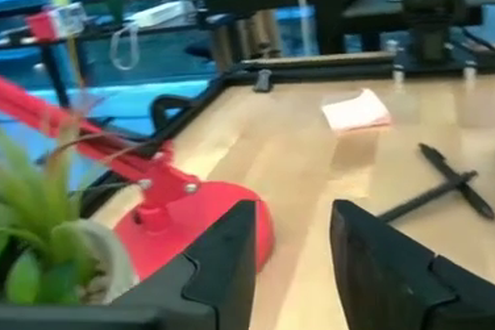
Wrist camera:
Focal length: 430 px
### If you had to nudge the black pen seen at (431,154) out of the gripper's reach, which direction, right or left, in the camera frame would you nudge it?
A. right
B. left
A

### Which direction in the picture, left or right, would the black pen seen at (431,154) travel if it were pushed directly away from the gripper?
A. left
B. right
B

